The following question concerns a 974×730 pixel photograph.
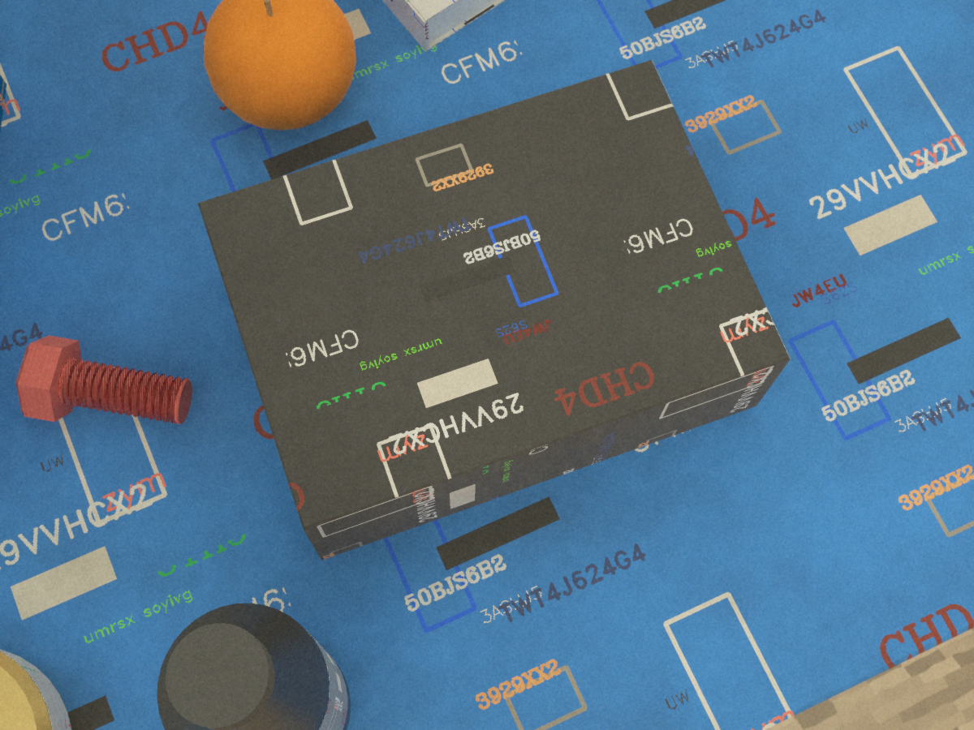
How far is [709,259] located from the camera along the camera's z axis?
1.662 feet

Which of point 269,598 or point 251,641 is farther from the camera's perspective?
point 269,598

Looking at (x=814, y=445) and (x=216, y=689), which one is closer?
(x=216, y=689)

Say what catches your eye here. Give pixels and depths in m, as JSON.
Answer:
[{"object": "bottle", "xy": [250, 675], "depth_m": 0.379}, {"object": "box", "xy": [489, 306], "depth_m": 0.499}]

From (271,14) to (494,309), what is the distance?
0.529 feet

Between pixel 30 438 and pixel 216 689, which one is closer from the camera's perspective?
pixel 216 689

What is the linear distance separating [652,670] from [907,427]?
0.15 m

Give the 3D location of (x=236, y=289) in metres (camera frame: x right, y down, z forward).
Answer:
(-0.096, -0.029, 0.500)

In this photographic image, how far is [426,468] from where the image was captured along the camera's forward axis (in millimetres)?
478

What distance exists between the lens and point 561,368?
19.34 inches

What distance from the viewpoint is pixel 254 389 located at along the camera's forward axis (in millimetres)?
554

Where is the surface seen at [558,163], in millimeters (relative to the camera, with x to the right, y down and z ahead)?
(28, -81, 519)

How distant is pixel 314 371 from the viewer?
1.606 feet

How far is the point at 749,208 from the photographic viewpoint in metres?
0.58

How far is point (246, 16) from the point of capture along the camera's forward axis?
543mm

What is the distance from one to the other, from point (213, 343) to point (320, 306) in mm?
83

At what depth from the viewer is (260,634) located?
405 mm

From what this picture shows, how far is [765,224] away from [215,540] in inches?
10.90
